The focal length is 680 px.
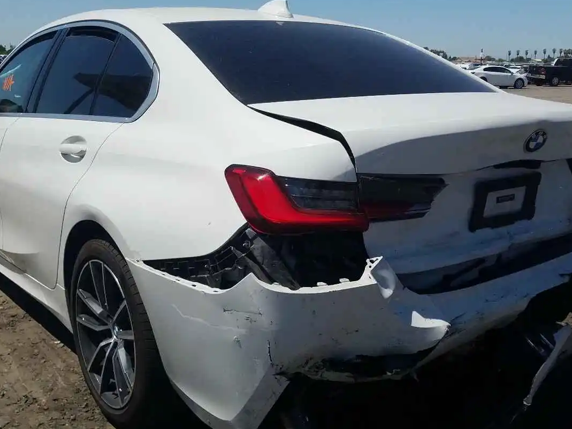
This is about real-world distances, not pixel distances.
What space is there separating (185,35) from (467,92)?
1.20 metres

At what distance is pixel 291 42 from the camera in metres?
3.03

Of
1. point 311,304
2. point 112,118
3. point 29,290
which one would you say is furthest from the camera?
point 29,290

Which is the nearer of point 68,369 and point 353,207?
point 353,207

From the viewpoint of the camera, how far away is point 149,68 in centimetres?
281

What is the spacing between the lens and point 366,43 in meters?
3.31

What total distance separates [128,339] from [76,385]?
28.8 inches

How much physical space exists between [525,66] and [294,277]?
52.3m

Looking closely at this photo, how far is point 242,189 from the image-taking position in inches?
81.9

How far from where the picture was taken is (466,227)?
228 cm

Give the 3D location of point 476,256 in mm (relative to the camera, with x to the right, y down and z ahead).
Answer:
(638, 142, 2277)

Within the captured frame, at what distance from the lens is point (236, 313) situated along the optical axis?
202 centimetres

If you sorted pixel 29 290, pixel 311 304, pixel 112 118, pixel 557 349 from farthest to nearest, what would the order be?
pixel 29 290
pixel 112 118
pixel 557 349
pixel 311 304

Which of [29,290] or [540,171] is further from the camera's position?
[29,290]

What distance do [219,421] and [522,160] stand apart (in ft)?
4.49

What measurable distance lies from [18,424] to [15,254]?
100 cm

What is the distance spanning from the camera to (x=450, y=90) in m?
2.88

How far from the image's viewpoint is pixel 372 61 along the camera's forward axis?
3.04 meters

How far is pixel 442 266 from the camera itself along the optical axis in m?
2.19

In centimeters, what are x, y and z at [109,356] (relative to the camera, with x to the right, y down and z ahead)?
(-72, 58, 277)

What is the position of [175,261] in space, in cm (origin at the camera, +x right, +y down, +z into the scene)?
(-37, 15, 224)

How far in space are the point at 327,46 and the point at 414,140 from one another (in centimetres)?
112

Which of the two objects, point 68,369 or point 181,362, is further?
point 68,369
